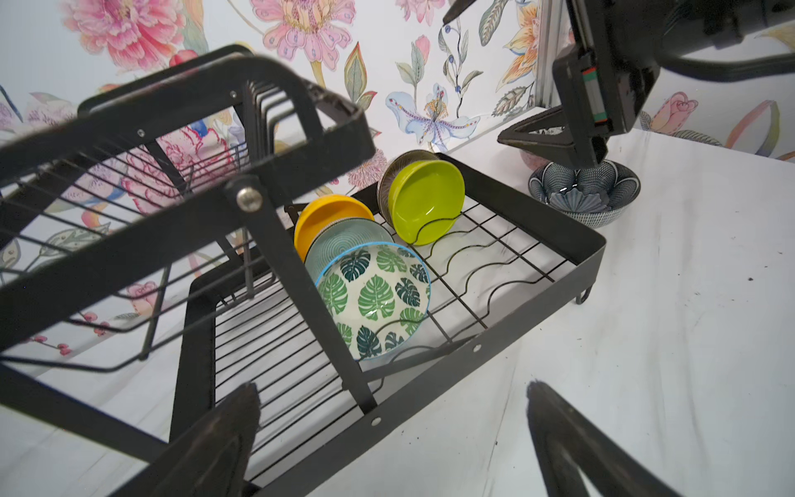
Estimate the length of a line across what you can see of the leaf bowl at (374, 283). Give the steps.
Actual size ≈ 11.0 cm
Opposite edges: (355, 246), (404, 341)
Apparent size = √((404 - 355)² + (341 - 246)²) = 107 px
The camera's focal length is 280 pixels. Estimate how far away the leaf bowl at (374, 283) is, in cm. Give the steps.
Distance = focal length · actual size / apparent size = 280 · 11.0 / 107 = 28.8 cm
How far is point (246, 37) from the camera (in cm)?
40.1
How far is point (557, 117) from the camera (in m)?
0.221
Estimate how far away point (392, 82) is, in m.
0.527
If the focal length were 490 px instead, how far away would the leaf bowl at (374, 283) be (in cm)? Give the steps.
Distance = focal length · actual size / apparent size = 490 · 11.0 / 107 = 50.4 cm
